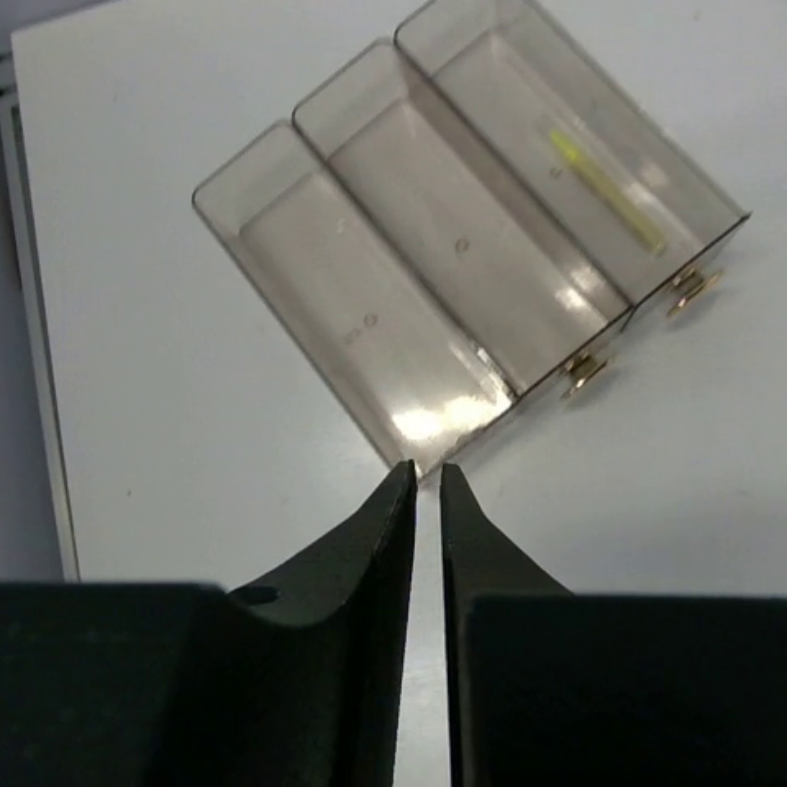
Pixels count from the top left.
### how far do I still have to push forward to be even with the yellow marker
302 mm

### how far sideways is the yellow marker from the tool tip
Right 93 mm

